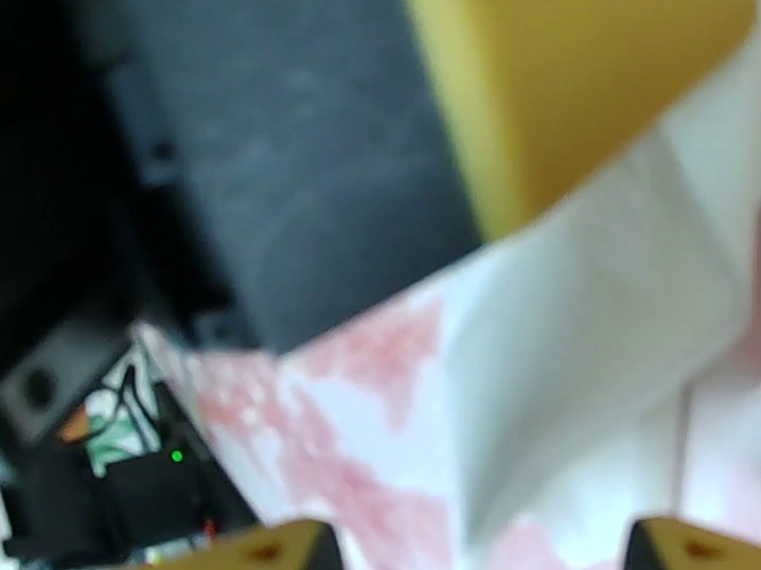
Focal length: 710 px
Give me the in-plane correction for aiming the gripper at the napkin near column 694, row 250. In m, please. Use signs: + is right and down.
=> +0.029, -0.032
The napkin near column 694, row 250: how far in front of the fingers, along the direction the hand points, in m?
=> 0.031
